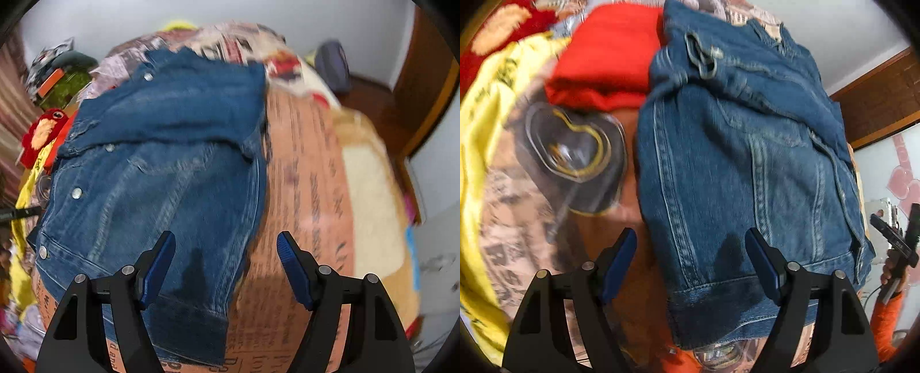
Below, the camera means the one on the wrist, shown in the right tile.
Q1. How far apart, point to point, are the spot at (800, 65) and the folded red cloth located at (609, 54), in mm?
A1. 321

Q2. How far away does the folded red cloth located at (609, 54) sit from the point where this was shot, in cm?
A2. 13

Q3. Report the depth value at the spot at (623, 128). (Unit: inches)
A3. 6

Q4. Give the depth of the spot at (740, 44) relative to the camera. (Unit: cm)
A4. 18

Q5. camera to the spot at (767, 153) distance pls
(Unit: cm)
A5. 13

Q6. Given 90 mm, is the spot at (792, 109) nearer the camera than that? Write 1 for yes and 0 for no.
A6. 0

